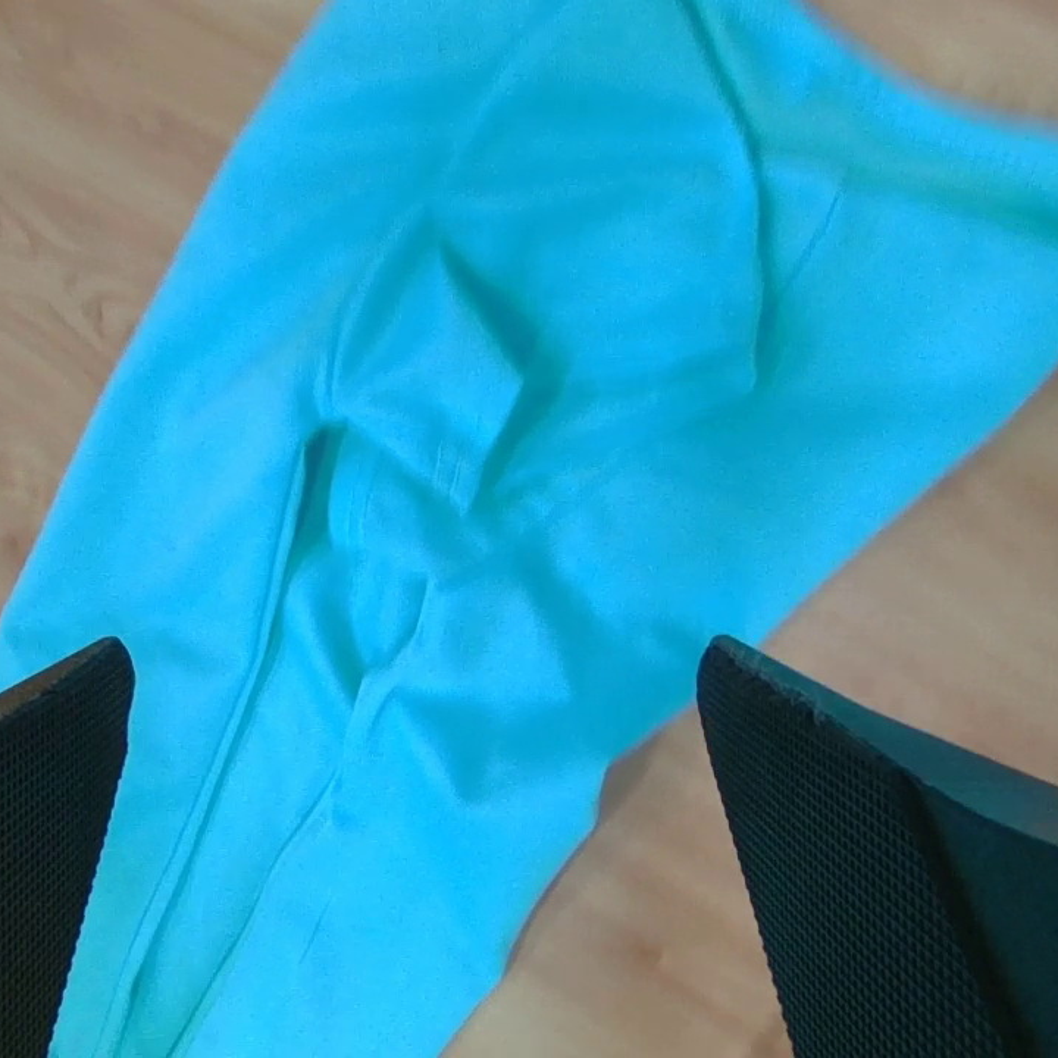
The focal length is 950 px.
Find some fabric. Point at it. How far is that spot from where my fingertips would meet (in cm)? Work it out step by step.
Where the fingertips would meet: at (420, 635), depth ≈ 14.9 cm
Fabric: at (629, 284), depth ≈ 30.8 cm
Forward = object depth − fingertip depth = 30.8 − 14.9 = 15.9 cm
Right of the fingertips ≈ 6.7 cm
Down from the fingertips ≈ -9.6 cm
Straight-line distance = √(forward² + right² + down²) = √(15.9² + 6.7² + (-9.6)²) = 19.7 cm
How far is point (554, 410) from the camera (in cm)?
32.0
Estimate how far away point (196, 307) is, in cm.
34.7
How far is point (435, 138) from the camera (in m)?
0.316
